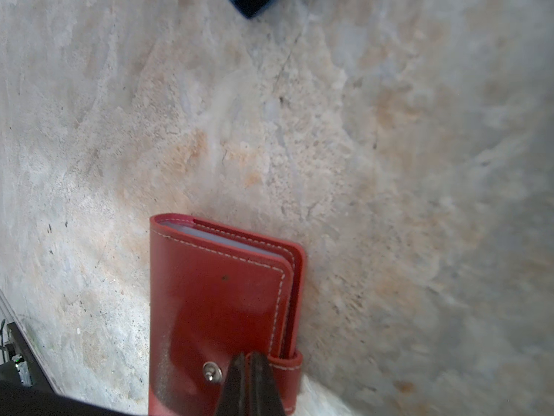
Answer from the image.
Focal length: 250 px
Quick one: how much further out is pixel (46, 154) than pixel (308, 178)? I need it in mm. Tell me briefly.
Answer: I'd say 128 mm.
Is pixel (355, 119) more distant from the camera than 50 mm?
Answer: yes
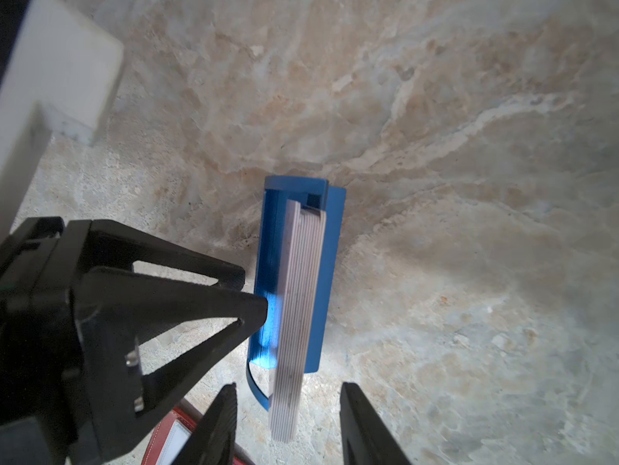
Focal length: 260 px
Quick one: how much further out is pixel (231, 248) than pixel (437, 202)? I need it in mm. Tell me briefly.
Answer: I'd say 33 mm.
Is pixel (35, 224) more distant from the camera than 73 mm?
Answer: yes
